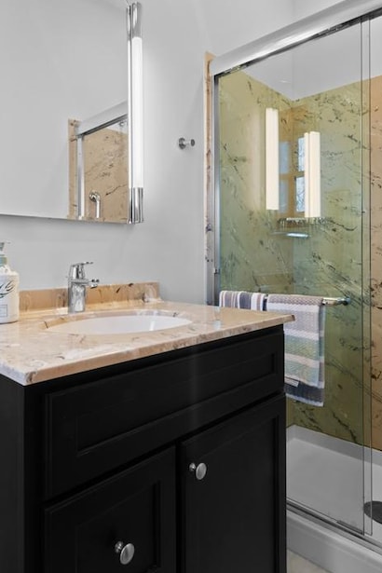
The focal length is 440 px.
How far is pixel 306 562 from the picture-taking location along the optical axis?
5.11 ft

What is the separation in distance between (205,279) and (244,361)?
0.83m

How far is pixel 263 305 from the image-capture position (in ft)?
5.43

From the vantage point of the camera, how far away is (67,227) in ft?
4.32

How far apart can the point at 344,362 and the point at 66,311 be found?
3.40 ft

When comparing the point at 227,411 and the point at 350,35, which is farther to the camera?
the point at 350,35

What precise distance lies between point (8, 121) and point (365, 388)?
152cm

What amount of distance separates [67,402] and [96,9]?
1.26 metres

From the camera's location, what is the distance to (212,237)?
6.10ft

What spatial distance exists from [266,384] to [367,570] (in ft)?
2.44

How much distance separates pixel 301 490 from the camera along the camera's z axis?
1.65 meters

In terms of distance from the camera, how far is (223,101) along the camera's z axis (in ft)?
6.02

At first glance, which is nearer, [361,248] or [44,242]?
[44,242]

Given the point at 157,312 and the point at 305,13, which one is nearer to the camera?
the point at 157,312

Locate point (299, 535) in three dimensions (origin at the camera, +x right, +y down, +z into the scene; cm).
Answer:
(36, 84, 157)

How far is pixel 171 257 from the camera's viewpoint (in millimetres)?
1692

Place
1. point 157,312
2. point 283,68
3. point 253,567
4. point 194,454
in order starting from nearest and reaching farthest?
point 194,454
point 253,567
point 157,312
point 283,68

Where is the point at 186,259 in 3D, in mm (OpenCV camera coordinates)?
(-20, -113, 1764)

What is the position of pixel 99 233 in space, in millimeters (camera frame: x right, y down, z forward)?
(-302, -177, 1411)

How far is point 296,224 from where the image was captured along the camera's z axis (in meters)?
1.75

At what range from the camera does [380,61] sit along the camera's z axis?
81.8 inches

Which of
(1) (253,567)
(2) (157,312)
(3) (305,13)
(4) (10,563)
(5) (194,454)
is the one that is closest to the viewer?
(4) (10,563)

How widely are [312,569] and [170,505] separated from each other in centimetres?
92
